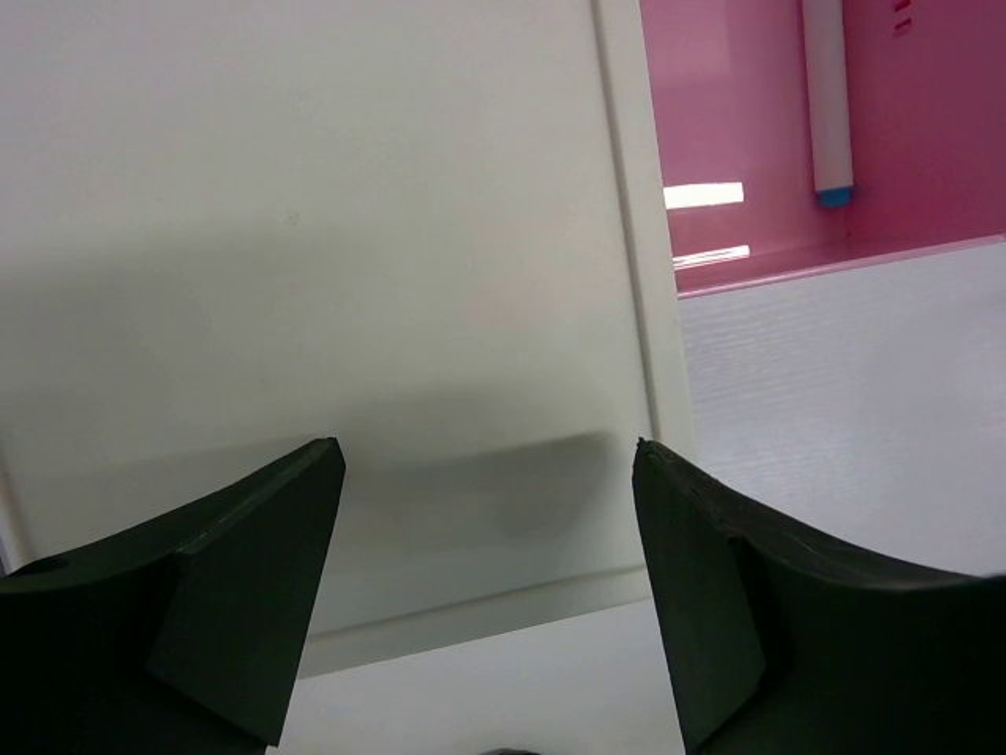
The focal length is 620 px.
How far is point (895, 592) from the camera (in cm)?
4.9
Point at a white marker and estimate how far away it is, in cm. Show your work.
Position in the image: (827, 93)
Edges: (809, 104), (847, 102)
Size in the image = sqrt((847 - 809)**2 + (104 - 102)**2) = 38 px
True size ~ 1.4 cm
Depth = focal length * true size / size in the image = 620 * 1.4 / 38 = 22.8 cm
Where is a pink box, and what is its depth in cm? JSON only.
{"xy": [739, 142], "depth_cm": 23.0}
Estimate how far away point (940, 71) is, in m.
0.191
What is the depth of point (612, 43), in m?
0.145
